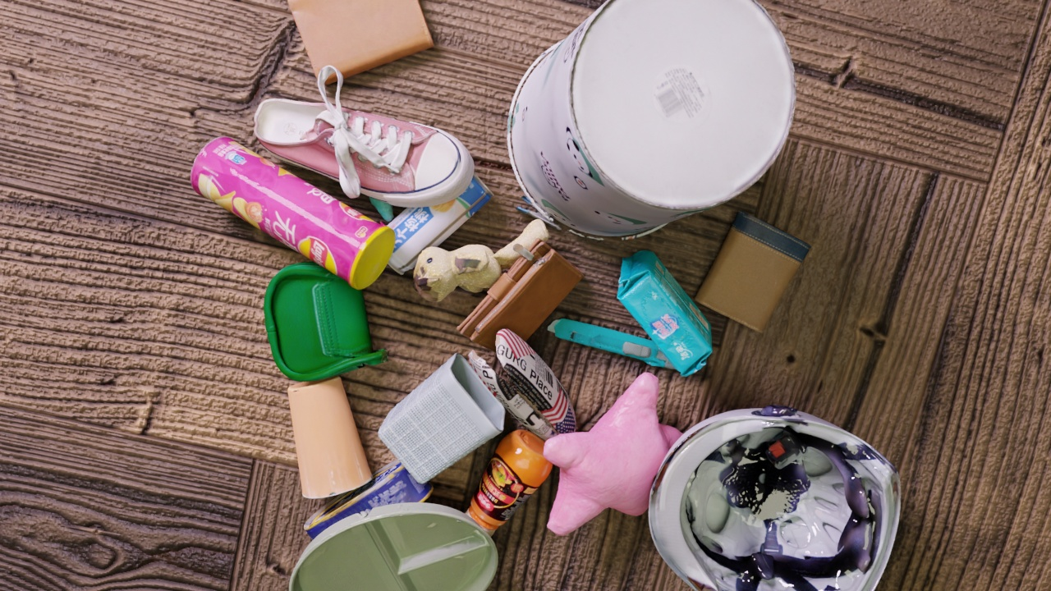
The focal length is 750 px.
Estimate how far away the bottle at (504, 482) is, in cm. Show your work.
Endpoints: (542, 439), (471, 517)
Actual size ≈ 12.1 cm
Size in the image = √((542 - 471)² + (517 - 439)²) = 105 px
Depth = focal length × actual size / size in the image = 750 × 12.1 / 105 = 86.4 cm
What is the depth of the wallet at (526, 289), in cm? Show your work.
Endpoints: (560, 254), (481, 346)
Actual size ≈ 13.0 cm
Size in the image = √((560 - 481)² + (346 - 254)²) = 121 px
Depth = focal length × actual size / size in the image = 750 × 13.0 / 121 = 80.6 cm
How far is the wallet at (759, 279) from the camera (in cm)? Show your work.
Endpoints: (775, 227), (729, 318)
Actual size ≈ 11.5 cm
Size in the image = √((775 - 729)² + (318 - 227)²) = 102 px
Depth = focal length × actual size / size in the image = 750 × 11.5 / 102 = 84.6 cm
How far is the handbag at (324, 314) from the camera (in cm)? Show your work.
Endpoints: (302, 262), (336, 377)
Actual size ≈ 13.1 cm
Size in the image = √((336 - 302)² + (377 - 262)²) = 120 px
Depth = focal length × actual size / size in the image = 750 × 13.1 / 120 = 81.9 cm
